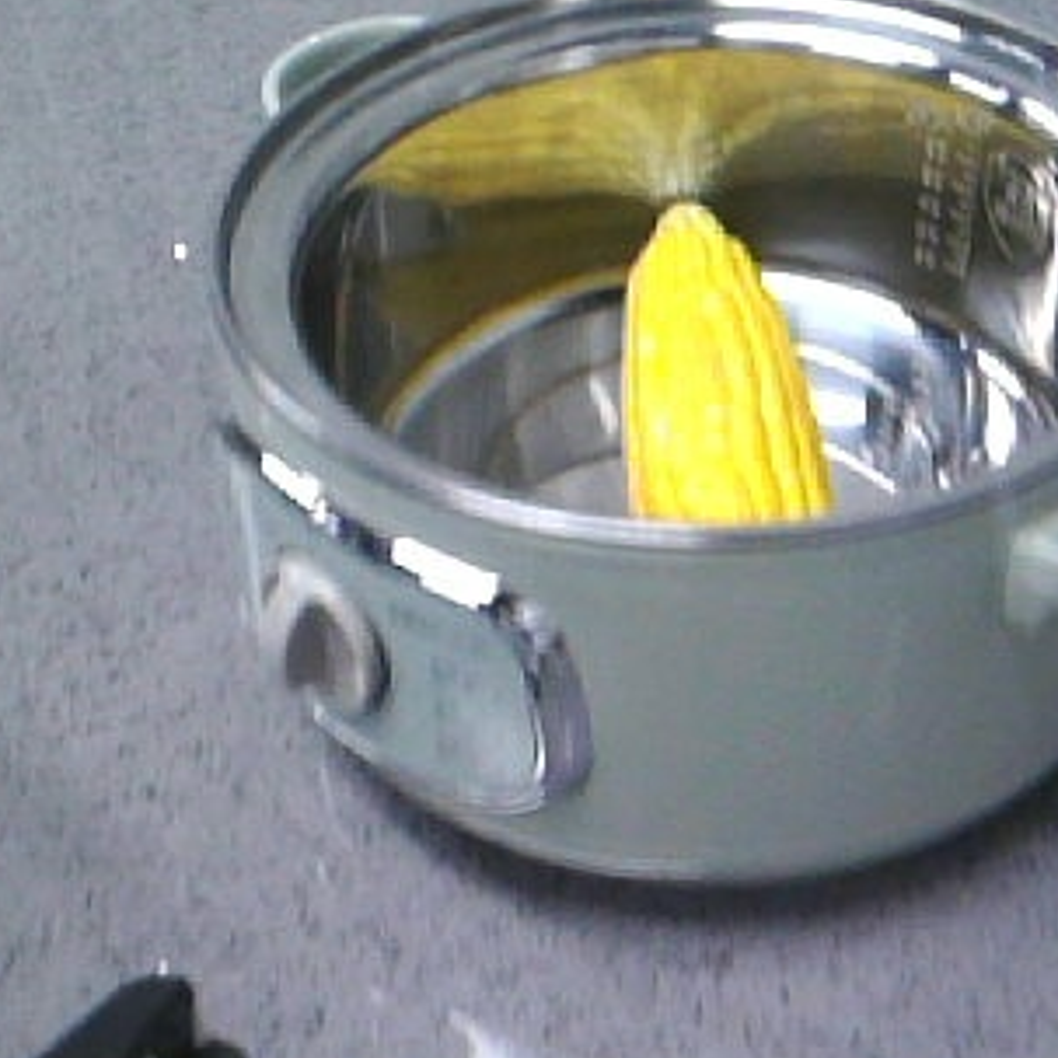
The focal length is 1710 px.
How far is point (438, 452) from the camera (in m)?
0.49
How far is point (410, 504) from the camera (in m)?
0.34
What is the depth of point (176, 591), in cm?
51.4
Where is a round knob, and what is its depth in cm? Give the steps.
Pixel: (322, 640)
Edges: (269, 579), (376, 708)
Apparent span = sqrt((376 - 269)**2 + (708 - 579)**2) = 168 px
Real span ~ 3.6 cm
Depth = focal length * real span / apparent span = 1710 * 3.6 / 168 = 36.6 cm
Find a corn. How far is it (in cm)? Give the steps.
Pixel: (721, 427)
Edges: (628, 368), (799, 358)
Apparent span = sqrt((799 - 628)**2 + (368 - 358)**2) = 171 px
Real span ~ 4.4 cm
Depth = focal length * real span / apparent span = 1710 * 4.4 / 171 = 44.0 cm
